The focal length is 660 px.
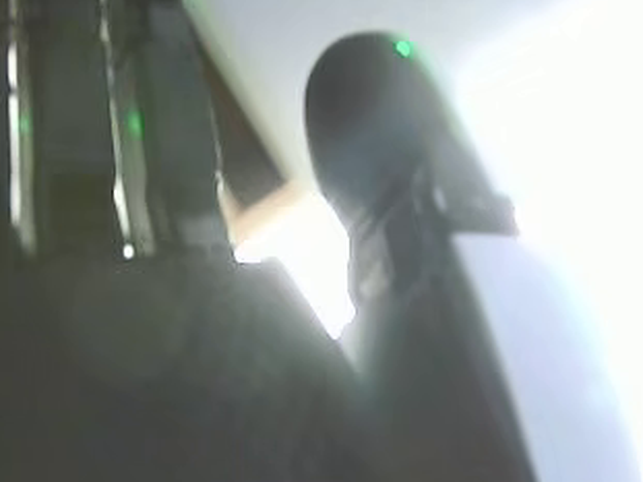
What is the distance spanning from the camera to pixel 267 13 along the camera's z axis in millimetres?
265

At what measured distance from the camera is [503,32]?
306 millimetres

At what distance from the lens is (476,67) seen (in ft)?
1.00

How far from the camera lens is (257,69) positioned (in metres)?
0.27

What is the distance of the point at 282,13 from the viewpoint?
0.27 metres

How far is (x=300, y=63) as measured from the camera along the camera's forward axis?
273 mm

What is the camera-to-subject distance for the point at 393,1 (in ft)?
0.94

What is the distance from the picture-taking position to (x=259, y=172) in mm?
275

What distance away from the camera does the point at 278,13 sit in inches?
10.51
